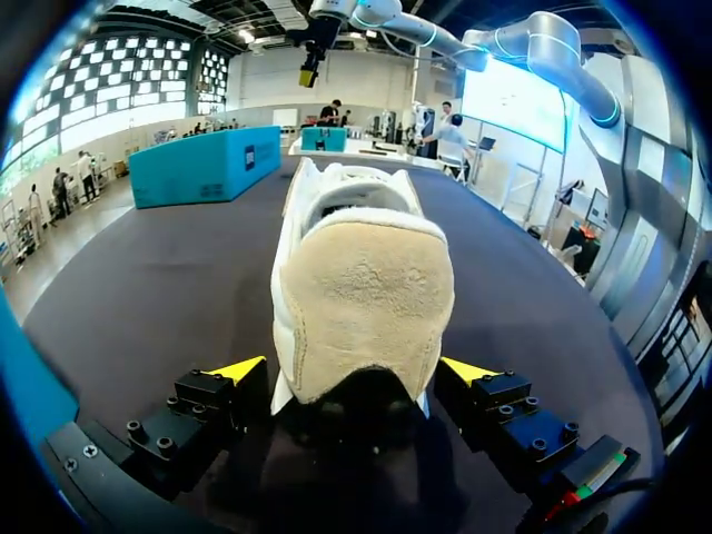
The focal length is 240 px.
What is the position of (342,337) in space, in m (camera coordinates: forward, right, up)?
(0.068, -0.004, -0.019)

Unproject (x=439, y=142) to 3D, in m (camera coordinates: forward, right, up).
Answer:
(3.087, 1.336, 2.015)

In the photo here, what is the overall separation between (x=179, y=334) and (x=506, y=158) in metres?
3.993

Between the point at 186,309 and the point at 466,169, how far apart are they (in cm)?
404.1

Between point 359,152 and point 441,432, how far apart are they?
5.208 feet

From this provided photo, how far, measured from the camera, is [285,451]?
0.323 ft

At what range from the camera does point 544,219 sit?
2.499 meters

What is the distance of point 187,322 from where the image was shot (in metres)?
0.160

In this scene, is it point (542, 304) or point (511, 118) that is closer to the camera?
point (542, 304)

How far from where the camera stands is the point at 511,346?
0.171 metres

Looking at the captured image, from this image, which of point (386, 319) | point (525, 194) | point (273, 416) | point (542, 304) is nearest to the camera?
point (386, 319)

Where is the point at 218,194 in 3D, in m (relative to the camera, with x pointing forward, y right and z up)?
(0.381, -0.260, 0.151)

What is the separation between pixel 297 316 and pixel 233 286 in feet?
0.546

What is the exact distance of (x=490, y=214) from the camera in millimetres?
491

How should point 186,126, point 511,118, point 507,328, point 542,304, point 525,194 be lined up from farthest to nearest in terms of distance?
point 186,126 → point 525,194 → point 511,118 → point 542,304 → point 507,328

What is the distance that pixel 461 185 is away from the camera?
740mm

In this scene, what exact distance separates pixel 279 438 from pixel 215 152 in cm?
43.9

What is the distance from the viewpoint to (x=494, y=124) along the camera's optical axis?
1.403 metres

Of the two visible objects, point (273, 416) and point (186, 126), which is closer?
point (273, 416)

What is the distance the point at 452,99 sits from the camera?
3607 mm

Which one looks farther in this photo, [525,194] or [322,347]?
[525,194]

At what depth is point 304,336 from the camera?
0.070 metres

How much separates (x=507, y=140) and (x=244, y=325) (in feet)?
13.371
